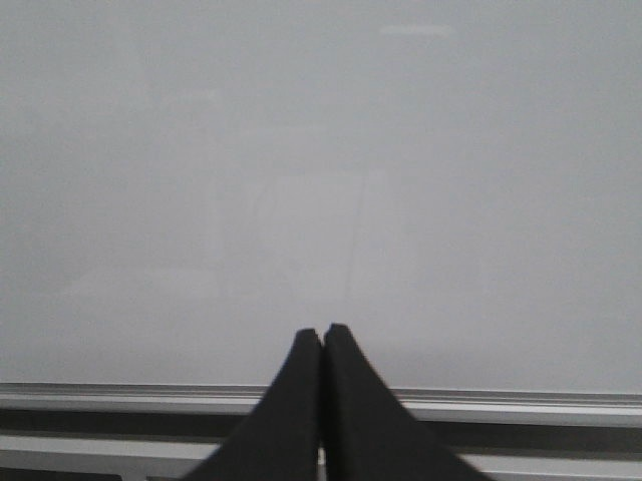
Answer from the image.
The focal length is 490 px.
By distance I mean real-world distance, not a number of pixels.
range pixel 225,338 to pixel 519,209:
200 mm
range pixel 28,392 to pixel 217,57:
274 mm
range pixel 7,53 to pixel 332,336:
284 mm
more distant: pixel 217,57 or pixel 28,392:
pixel 28,392
